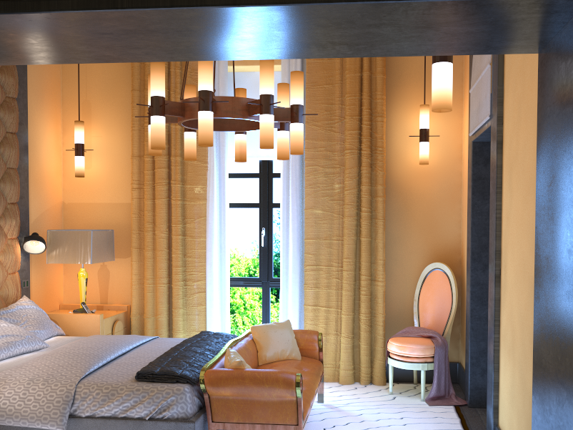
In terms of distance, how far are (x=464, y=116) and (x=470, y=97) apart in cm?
76

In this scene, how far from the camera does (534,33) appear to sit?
203 cm

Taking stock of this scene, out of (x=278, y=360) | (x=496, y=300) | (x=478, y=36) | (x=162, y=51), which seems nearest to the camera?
(x=478, y=36)

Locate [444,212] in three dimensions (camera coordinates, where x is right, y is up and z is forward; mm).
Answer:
(1481, 27, 5882)

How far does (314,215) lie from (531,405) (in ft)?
10.1

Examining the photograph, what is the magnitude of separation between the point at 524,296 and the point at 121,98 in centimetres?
445

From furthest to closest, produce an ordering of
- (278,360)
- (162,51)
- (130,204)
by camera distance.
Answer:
(130,204) → (278,360) → (162,51)

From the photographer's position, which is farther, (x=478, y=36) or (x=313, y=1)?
(x=478, y=36)

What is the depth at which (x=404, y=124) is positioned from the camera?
19.5 ft

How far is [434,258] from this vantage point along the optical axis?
232 inches

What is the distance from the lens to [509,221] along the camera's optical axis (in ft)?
12.4

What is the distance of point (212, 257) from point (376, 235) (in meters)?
1.56

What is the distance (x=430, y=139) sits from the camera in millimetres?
5913

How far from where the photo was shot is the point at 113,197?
250 inches

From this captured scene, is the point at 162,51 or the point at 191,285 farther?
the point at 191,285

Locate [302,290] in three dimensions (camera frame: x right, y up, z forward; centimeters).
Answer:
(15, -72, 601)

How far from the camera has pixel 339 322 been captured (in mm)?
5874

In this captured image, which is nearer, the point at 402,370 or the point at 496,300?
the point at 496,300

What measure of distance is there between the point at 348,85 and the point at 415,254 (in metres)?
1.68

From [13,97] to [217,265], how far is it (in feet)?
7.44

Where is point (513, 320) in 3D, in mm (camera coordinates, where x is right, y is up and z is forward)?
(1318, -609, 3605)

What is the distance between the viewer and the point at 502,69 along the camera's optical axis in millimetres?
4014

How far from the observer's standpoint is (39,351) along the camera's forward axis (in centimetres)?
477
